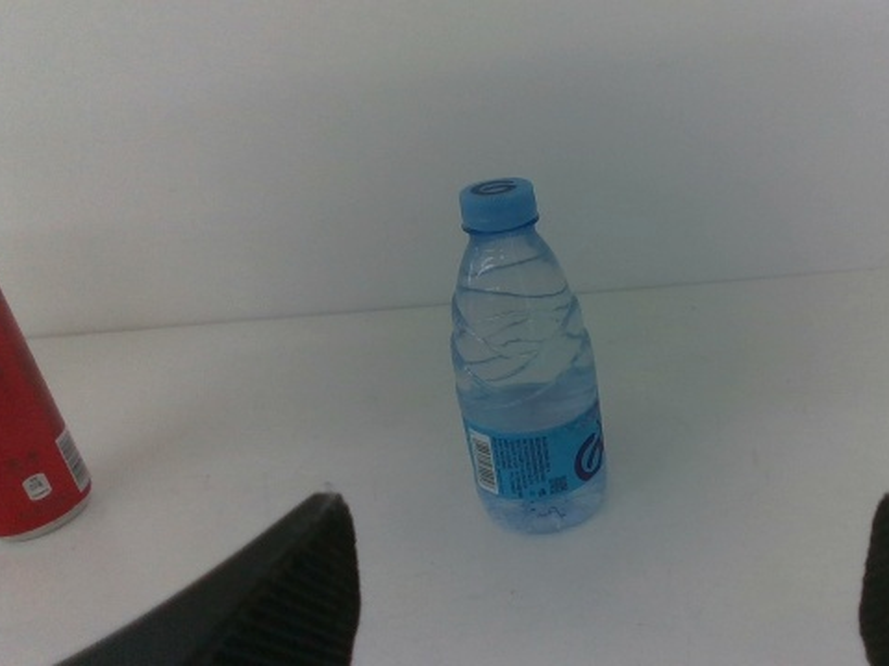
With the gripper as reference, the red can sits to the left.
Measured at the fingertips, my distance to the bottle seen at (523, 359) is 23.8 centimeters.
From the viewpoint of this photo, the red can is 43.0 centimeters away.
